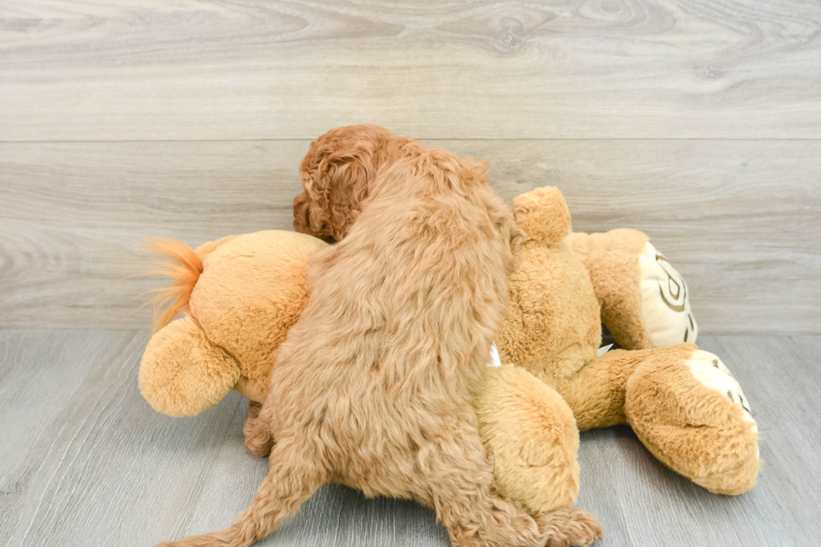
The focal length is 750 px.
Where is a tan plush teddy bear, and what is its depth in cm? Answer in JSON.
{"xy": [529, 348], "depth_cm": 57.7}
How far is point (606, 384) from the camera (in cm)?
58.9
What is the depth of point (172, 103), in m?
0.660
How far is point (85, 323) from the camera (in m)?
0.765
